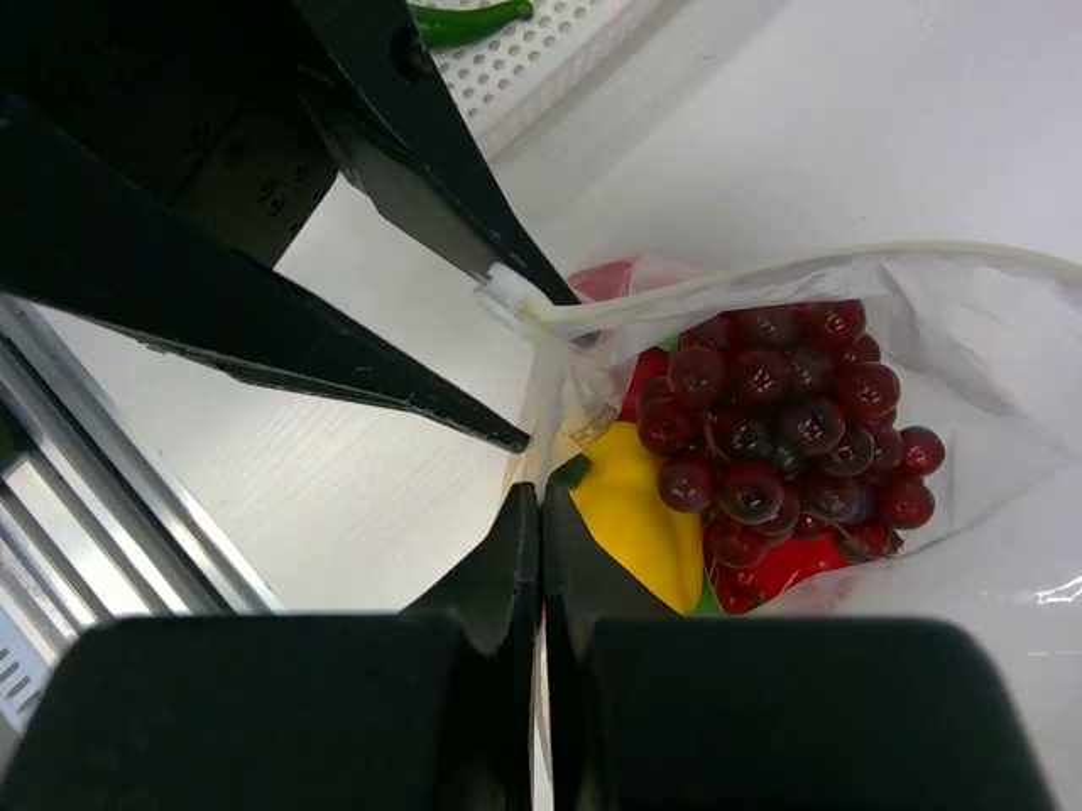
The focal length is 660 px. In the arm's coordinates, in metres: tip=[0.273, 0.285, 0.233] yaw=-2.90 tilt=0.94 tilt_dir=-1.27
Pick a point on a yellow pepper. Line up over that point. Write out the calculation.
Yellow pepper: at (651, 539)
Spot straight below the gripper: (578, 475)
Offset right in the image ≈ 0.030 m
Offset up in the image ≈ -0.019 m
Image right, in the arm's axes = (cos(yaw), sin(yaw)) = (cos(-2.90), sin(-2.90)) = (-0.971, -0.239)
Image up, in the arm's axes = (-sin(yaw), cos(yaw)) = (0.239, -0.971)
Move = offset right × image right + offset up × image up = 0.030 × (-0.971, -0.239) + (-0.019) × (0.239, -0.971) = (-0.034, 0.011) m
Goal = tip + move = (0.273, 0.285) + (-0.034, 0.011) = (0.239, 0.296) m
Length of the move = √((-0.034)² + 0.011²) = 0.036 m
Already lined up (within 0.02 m)? 0.036 ≥ 0.02, so no
